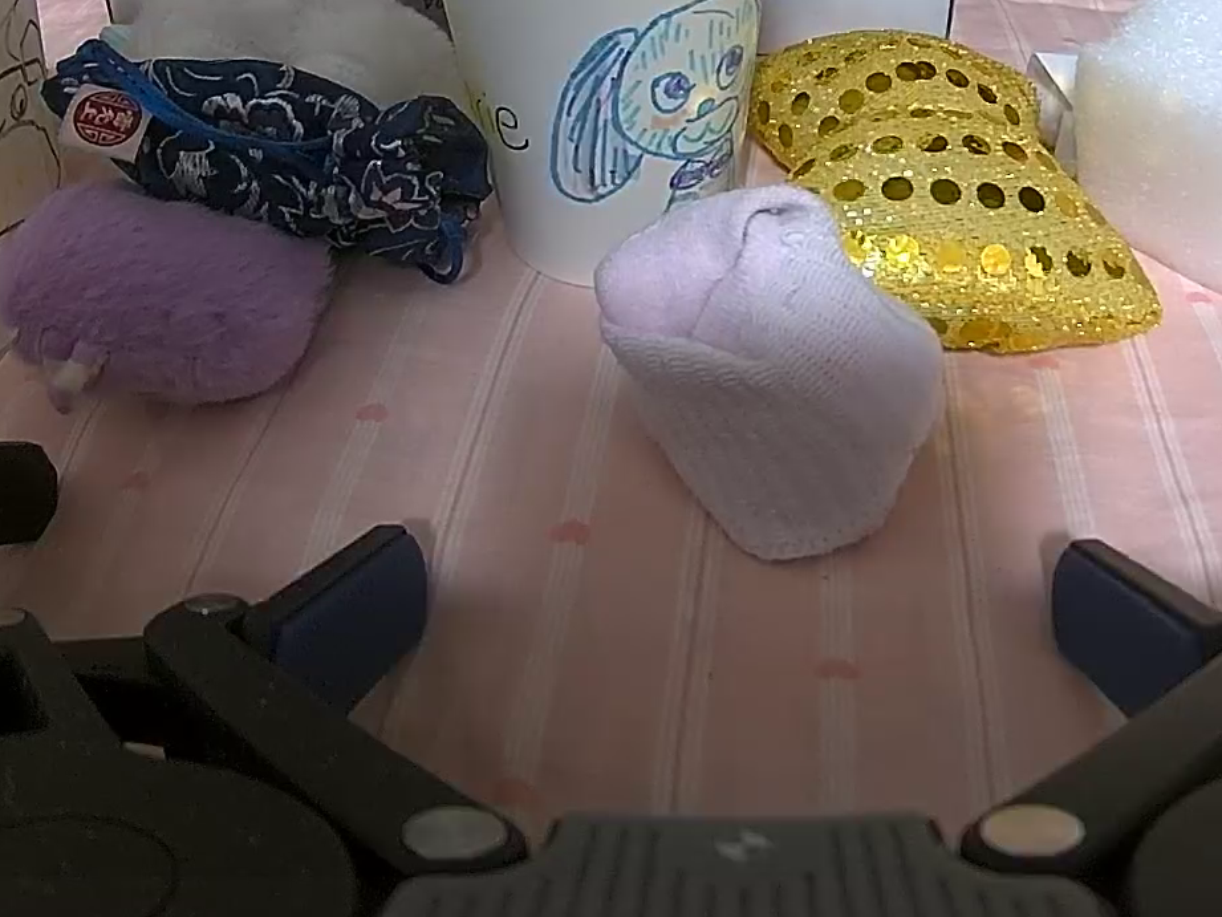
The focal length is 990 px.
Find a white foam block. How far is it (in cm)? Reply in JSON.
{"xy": [1210, 117], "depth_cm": 18.3}
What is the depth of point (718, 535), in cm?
16.0
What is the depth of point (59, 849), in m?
0.045
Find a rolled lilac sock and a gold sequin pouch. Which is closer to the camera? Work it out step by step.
Rolled lilac sock: at (771, 369), depth ≈ 13.7 cm
Gold sequin pouch: at (958, 207), depth ≈ 18.7 cm
Comparison: 13.7 < 18.7
Answer: rolled lilac sock
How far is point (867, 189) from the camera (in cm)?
19.3
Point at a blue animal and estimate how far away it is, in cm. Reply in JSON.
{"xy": [616, 47], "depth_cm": 17.2}
